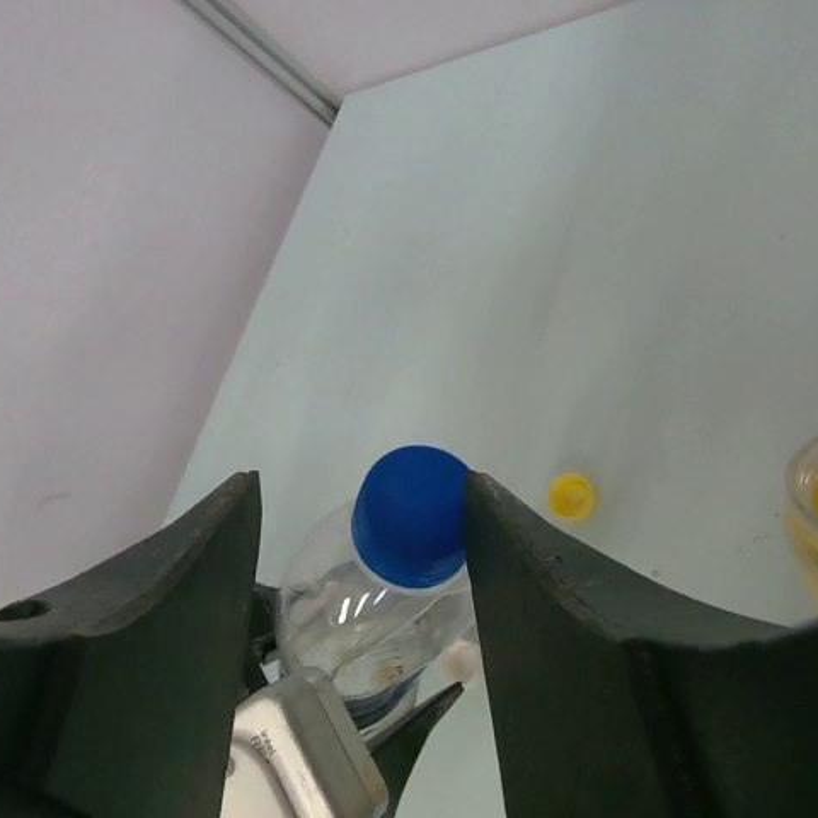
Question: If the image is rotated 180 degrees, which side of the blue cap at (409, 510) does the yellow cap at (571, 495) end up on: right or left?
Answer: left

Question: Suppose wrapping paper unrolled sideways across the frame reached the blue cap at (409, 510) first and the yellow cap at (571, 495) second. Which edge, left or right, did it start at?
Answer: left

